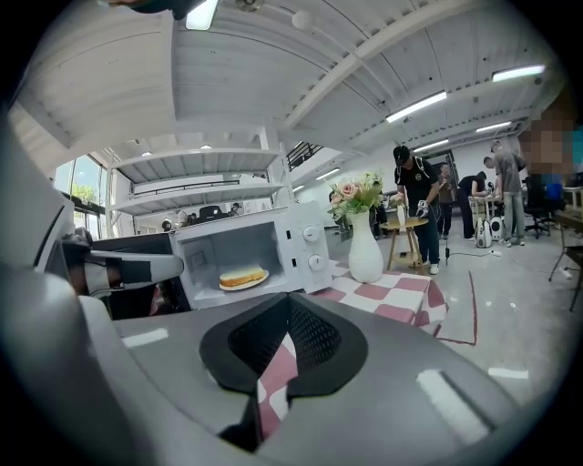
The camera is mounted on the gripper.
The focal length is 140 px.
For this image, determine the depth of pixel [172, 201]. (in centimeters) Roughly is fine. roughly 115 centimeters
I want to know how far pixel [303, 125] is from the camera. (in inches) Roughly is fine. roughly 95 inches
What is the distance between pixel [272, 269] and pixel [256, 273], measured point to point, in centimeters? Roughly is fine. roughly 10 centimeters
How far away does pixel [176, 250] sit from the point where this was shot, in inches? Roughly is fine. roughly 12 inches
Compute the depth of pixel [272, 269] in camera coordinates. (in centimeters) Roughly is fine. roughly 46 centimeters
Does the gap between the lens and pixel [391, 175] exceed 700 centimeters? nope
